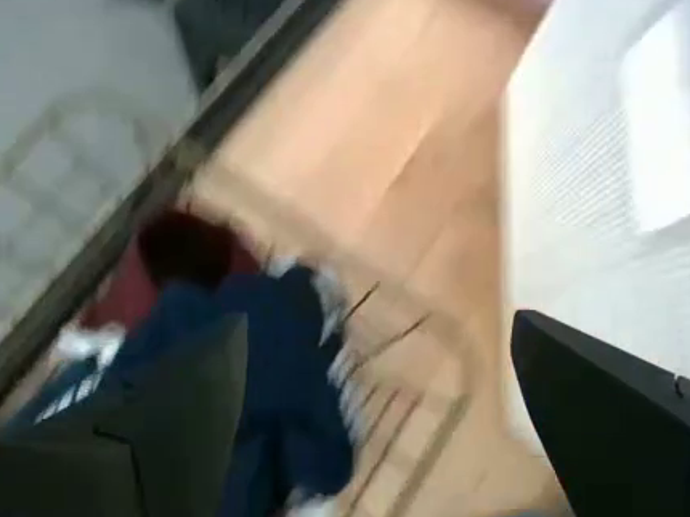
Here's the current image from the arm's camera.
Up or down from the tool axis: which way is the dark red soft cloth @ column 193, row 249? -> Down
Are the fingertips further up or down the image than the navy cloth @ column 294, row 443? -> Up
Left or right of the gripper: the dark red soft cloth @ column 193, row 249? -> Left
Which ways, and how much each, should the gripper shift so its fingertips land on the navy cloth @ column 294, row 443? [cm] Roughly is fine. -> Left: 2 cm, then down: 10 cm, then forward: 7 cm
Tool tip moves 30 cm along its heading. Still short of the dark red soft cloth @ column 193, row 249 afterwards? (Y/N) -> N
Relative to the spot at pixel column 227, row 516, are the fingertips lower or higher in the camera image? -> Higher
